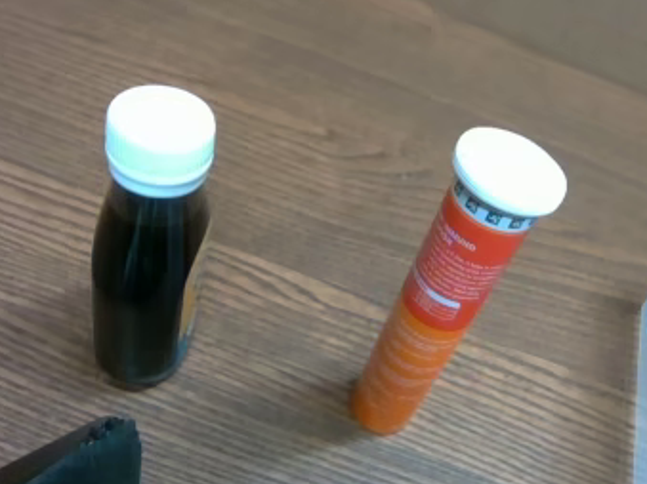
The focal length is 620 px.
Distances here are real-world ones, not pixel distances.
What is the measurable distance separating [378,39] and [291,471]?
1.191 feet

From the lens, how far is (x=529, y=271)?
0.344m

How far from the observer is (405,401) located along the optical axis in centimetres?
23.6

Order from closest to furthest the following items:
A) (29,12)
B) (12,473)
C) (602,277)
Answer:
1. (12,473)
2. (602,277)
3. (29,12)

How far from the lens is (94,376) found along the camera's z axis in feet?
0.825

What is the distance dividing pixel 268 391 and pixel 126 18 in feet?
0.941

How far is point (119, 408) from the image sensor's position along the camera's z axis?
0.801ft

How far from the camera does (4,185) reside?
1.011 feet

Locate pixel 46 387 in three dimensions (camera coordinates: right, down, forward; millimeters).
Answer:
(-98, 53, 245)

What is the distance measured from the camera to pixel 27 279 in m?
0.275

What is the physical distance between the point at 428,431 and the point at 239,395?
80 mm

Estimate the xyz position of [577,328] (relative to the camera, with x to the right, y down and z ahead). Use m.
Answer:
(0.138, 0.048, 0.321)

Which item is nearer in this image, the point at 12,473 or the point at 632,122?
the point at 12,473

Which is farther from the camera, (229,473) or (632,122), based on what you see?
(632,122)

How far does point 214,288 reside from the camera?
0.291 m

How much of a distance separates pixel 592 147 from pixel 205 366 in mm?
349

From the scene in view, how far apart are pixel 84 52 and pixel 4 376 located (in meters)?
0.218

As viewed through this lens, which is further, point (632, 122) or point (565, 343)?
point (632, 122)

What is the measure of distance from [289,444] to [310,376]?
0.032 meters

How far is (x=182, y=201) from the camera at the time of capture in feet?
0.632

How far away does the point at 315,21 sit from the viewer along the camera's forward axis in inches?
19.32

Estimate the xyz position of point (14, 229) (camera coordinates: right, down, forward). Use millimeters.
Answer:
(-130, -5, 292)

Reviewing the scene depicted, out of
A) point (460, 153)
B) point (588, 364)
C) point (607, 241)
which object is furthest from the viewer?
point (607, 241)
